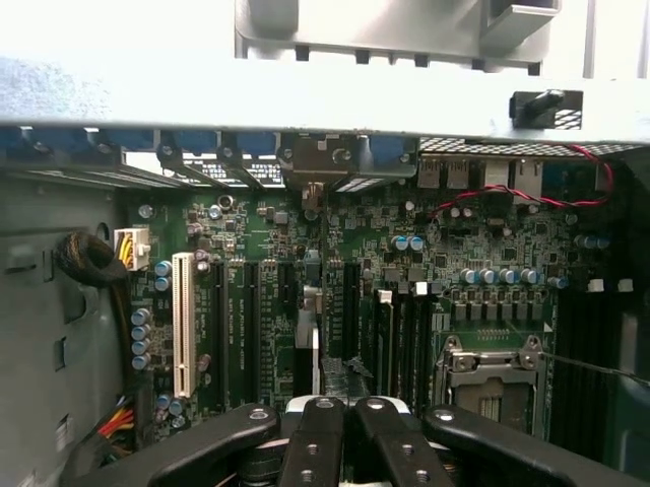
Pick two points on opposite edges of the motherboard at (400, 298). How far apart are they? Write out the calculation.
True size ~ 27.3 cm
Opposite edges: (132, 300), (556, 298)
Size in the image = sqrt((556 - 132)**2 + (300 - 298)**2) = 424 px
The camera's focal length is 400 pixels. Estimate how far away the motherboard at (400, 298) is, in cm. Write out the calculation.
Depth = focal length * true size / size in the image = 400 * 27.3 / 424 = 25.8 cm
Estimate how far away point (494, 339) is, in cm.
26.2
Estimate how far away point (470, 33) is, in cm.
26.3
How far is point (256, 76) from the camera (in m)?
0.095
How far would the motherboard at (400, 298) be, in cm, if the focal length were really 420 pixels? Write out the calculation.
Depth = focal length * true size / size in the image = 420 * 27.3 / 424 = 27.0 cm
